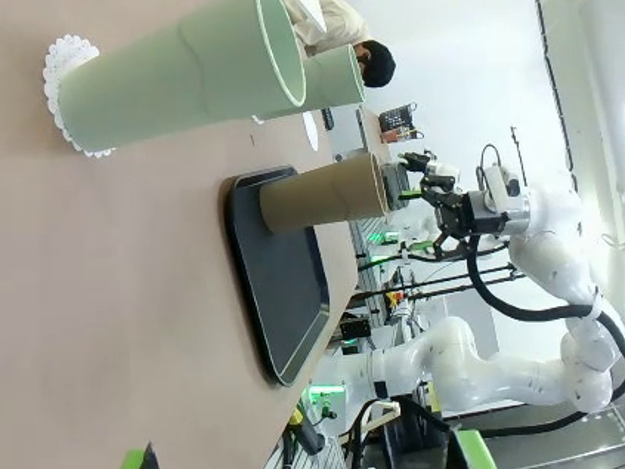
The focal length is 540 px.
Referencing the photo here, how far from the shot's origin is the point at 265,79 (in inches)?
11.57

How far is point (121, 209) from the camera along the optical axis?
1.303 feet

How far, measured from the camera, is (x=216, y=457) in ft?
1.471

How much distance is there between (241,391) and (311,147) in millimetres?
767

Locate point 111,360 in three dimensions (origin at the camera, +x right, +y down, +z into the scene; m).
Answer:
(-0.137, 0.084, 0.340)

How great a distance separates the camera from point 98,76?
324 mm

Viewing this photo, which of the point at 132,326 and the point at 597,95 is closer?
the point at 132,326

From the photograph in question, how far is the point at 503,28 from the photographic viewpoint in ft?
10.923

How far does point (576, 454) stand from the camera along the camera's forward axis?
12.308ft

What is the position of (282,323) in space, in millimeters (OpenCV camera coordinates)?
(-40, 120, 718)

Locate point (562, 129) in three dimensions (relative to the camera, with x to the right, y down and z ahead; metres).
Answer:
(1.761, -0.761, 3.479)

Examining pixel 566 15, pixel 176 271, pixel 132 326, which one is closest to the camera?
pixel 132 326

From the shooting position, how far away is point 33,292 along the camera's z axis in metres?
0.281

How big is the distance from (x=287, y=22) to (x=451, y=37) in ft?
11.076

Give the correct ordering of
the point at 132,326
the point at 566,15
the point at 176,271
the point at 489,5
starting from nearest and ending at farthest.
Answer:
the point at 132,326 < the point at 176,271 < the point at 489,5 < the point at 566,15

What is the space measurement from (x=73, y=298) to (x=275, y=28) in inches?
8.72

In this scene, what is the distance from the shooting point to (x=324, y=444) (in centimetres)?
114.7

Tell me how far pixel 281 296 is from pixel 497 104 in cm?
309.5

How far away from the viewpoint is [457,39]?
336.2 centimetres

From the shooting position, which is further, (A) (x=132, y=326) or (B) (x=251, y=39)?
(A) (x=132, y=326)

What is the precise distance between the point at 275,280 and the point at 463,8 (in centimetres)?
323.8

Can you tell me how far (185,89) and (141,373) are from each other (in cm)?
20.5

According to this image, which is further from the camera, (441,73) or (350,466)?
(441,73)
